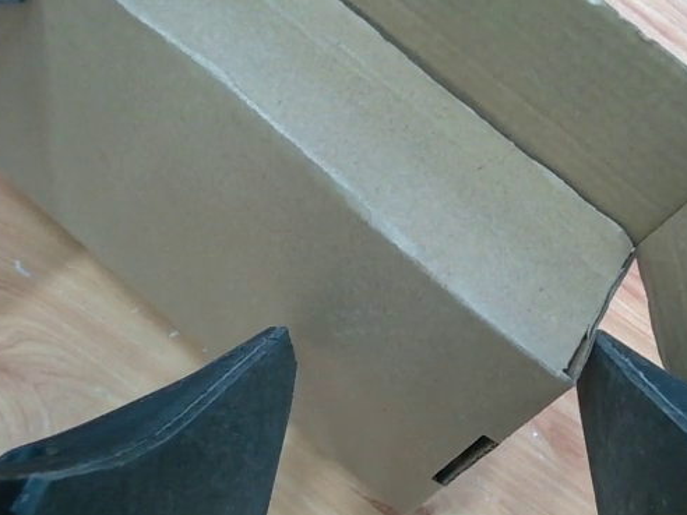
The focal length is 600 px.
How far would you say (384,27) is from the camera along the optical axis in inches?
5.90

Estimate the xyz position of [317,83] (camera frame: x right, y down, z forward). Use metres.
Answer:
(-0.005, -0.039, 0.138)

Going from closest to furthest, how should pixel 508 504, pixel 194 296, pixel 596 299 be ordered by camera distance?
pixel 596 299
pixel 194 296
pixel 508 504

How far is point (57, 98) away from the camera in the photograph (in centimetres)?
16.5

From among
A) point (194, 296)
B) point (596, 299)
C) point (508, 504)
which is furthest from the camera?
point (508, 504)

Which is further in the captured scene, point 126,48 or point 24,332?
point 24,332

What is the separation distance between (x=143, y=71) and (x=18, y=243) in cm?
10.3

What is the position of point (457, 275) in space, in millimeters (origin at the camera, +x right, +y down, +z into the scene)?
(24, 4, 123)

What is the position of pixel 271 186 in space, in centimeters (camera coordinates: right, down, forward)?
(-1.5, -1.6, 13.7)

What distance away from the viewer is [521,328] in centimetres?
11.9

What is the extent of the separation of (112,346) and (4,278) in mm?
40

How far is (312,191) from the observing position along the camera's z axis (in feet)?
0.429

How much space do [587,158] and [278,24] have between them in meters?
0.078

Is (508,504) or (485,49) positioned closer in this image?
(485,49)

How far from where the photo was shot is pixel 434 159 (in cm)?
13.6

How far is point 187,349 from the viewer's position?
21.1cm

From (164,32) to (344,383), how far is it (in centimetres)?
9.5

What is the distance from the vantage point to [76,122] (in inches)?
6.59

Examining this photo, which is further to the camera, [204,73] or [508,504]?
[508,504]

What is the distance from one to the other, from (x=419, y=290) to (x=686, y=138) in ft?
0.211

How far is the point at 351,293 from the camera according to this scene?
140 millimetres

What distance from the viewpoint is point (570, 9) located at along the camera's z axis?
11.9 cm
